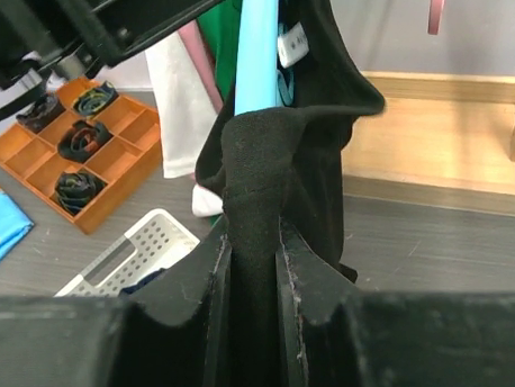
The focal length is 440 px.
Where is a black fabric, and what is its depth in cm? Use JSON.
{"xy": [47, 107], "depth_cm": 91.1}
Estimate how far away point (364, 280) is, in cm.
60.6
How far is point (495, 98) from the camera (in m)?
0.735
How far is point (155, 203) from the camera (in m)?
0.772
